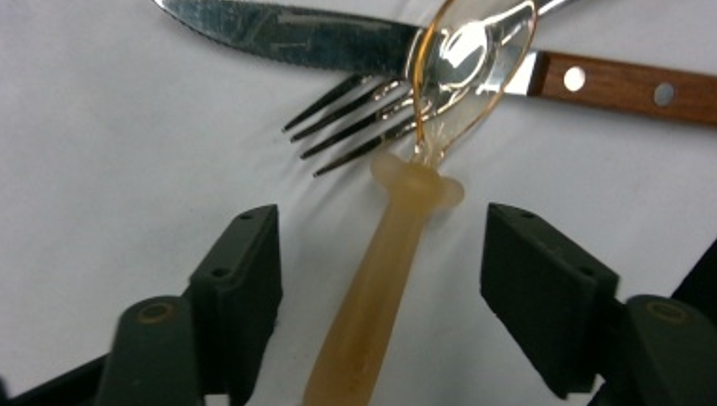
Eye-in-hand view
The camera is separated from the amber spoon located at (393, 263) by 11 cm.
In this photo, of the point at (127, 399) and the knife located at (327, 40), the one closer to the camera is the point at (127, 399).
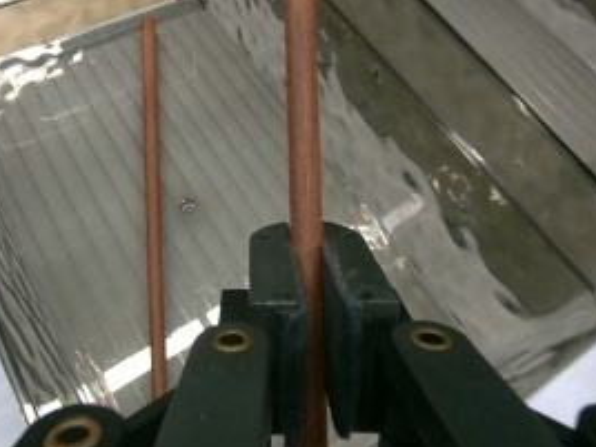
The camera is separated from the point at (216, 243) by 22 cm.
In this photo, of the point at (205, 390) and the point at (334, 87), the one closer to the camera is the point at (205, 390).
